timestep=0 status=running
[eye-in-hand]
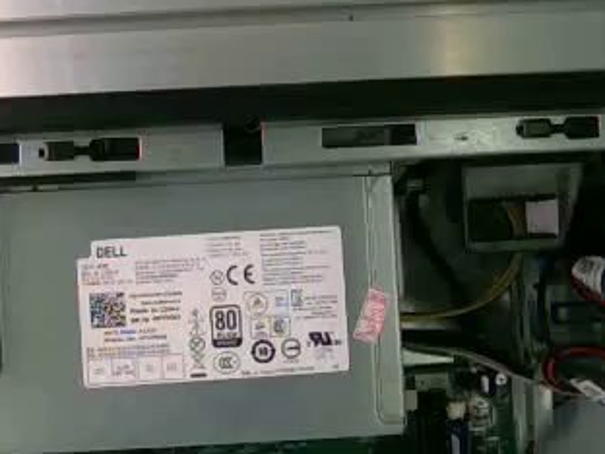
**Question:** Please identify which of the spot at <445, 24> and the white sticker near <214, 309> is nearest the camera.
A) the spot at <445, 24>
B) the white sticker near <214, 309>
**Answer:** B

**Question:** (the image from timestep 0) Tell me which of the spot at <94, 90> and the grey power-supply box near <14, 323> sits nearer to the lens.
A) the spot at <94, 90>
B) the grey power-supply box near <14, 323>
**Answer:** B

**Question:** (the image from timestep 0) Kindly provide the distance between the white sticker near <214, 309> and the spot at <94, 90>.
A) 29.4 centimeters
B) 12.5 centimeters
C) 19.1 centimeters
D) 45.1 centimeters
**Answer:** C

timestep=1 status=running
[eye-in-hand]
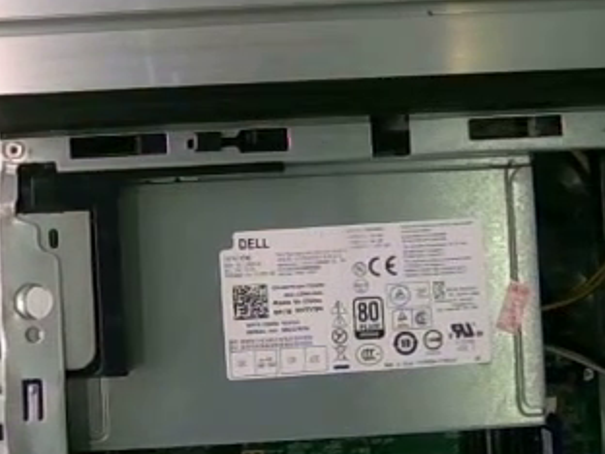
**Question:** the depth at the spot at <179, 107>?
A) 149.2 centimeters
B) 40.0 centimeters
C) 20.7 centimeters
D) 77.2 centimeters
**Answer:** C

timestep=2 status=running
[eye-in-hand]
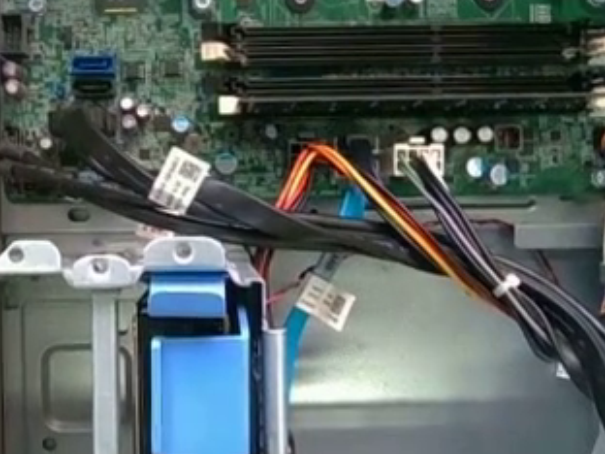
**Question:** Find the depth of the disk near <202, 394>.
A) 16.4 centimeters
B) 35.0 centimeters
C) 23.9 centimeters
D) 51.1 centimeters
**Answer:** A

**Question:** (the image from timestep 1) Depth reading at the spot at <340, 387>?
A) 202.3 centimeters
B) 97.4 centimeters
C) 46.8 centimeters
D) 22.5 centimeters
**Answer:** D

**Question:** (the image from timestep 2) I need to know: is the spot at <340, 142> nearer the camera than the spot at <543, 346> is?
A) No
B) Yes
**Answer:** A

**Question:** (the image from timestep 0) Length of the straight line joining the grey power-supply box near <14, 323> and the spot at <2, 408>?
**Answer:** 2.5 centimeters

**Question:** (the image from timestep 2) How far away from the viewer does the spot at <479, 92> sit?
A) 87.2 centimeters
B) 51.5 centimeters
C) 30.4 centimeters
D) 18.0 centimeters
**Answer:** C

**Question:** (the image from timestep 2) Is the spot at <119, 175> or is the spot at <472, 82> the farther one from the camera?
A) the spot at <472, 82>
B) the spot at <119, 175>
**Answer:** A

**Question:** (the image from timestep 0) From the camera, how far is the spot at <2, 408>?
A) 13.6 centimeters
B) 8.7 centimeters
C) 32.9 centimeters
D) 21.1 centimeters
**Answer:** D

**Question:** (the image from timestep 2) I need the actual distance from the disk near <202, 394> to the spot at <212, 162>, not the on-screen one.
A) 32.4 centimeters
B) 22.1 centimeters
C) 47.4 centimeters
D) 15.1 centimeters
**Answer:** D

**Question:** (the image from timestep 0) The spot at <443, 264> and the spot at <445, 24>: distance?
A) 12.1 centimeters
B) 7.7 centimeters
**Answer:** A

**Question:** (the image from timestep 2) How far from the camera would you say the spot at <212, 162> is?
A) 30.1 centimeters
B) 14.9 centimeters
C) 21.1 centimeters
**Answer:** A

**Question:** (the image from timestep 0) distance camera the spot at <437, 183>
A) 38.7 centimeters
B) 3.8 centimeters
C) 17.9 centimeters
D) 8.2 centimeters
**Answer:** A

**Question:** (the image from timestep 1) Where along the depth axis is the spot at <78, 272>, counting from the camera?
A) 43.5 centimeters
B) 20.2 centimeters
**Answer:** B

